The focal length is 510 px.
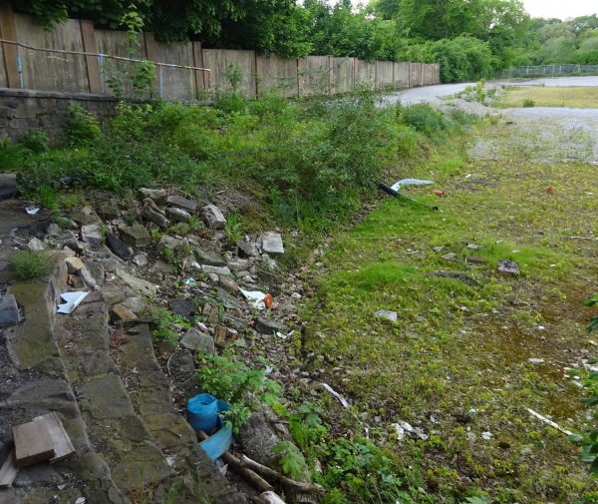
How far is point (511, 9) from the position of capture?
48.2m

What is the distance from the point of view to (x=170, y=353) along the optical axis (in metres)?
3.36

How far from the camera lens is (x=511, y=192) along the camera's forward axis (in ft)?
30.1

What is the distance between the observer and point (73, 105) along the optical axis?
7.67m

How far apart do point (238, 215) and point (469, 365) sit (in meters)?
3.33

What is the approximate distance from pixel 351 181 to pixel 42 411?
20.5 ft

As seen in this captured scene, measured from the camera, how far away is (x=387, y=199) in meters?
8.53

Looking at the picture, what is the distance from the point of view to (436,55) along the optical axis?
3469cm

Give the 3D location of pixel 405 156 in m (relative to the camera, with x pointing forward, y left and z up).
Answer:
(10.48, -2.20, 1.98)

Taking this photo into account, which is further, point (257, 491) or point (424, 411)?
point (424, 411)

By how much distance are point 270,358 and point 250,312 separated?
714 millimetres

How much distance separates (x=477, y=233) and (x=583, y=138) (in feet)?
30.5

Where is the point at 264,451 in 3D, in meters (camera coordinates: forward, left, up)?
(2.76, 0.19, -1.09)

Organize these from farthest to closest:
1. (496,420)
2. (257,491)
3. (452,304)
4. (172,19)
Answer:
(172,19) > (452,304) > (496,420) > (257,491)

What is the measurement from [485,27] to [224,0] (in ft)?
140

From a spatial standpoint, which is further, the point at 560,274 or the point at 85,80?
the point at 85,80

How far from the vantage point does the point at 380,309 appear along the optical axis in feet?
16.1

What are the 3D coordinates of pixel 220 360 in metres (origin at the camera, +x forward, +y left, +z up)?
(3.21, 0.50, -0.69)

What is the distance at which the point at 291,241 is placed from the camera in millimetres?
6418

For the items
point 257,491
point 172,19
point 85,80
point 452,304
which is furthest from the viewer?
point 172,19

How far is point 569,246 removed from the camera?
6.61 m

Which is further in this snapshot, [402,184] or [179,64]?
[179,64]

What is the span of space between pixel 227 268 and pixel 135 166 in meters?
1.75
